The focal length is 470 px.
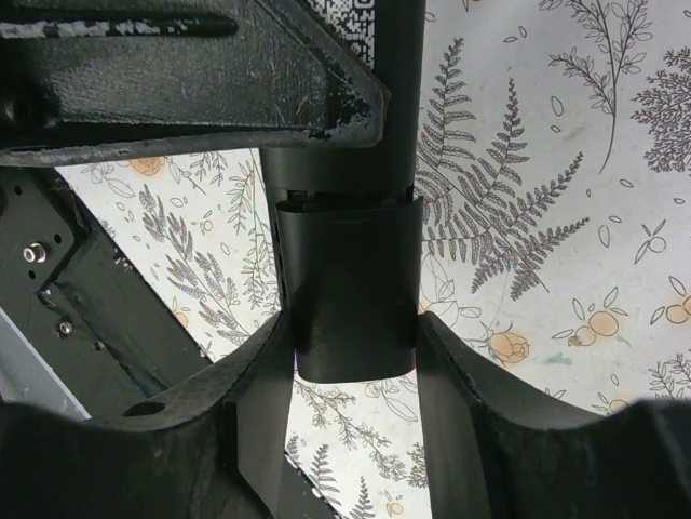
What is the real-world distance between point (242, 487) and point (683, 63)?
8.32 inches

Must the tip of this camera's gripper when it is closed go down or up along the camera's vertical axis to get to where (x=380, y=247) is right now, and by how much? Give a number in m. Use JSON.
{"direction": "up", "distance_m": 0.023}

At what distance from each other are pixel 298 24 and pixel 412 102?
0.032 metres

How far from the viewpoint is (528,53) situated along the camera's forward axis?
193 mm

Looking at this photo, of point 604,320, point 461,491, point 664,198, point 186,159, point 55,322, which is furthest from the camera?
point 55,322

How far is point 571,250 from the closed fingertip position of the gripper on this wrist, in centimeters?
11.7

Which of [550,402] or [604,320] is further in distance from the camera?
[604,320]

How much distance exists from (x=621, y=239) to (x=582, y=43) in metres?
0.083

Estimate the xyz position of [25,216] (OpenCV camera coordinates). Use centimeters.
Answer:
(-20.9, -2.8, 30.8)

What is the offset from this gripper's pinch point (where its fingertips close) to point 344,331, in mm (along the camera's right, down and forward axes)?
(-3, 1, -13)

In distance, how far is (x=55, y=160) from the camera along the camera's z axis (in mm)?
93

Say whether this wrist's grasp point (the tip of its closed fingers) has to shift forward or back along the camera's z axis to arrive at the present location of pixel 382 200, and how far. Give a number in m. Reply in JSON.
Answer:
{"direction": "back", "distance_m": 0.027}

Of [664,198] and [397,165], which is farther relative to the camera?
[664,198]

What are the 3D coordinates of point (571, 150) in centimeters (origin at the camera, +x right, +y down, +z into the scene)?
(9.7, -4.6, 19.7)

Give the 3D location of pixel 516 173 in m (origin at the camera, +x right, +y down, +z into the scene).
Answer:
(0.077, -0.038, 0.207)

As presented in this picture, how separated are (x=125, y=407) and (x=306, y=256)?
0.882 ft

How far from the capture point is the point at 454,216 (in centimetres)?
22.1

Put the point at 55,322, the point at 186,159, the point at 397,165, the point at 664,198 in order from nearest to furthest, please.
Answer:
the point at 397,165, the point at 664,198, the point at 186,159, the point at 55,322

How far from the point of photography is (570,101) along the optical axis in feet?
0.631

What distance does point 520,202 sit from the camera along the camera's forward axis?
20.9 cm

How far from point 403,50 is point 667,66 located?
14.0 cm

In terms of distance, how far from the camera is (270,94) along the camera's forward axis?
0.097 metres

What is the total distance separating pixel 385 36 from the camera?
9.8 cm

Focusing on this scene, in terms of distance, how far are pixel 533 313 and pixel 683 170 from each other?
85 mm

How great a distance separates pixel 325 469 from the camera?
0.940 ft

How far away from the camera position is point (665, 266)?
0.195m

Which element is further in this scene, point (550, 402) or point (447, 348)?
point (447, 348)
